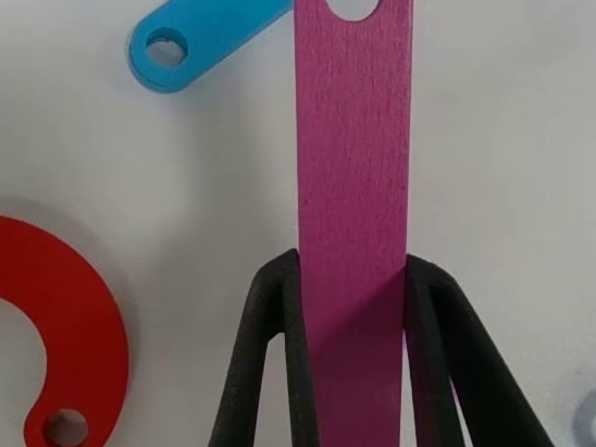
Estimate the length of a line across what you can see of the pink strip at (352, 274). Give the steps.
True size ≈ 1.7 cm
Edge pixels: (300, 273), (404, 275)
Size in pixels = √((404 - 300)² + (275 - 273)²) = 104 px
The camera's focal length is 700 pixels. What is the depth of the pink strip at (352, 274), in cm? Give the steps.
Depth = focal length · true size / size in pixels = 700 · 1.7 / 104 = 11.4 cm
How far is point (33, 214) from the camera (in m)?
0.168
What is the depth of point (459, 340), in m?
0.110
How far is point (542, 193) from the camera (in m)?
0.198
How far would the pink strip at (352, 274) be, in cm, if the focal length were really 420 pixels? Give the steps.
Depth = focal length · true size / size in pixels = 420 · 1.7 / 104 = 6.9 cm
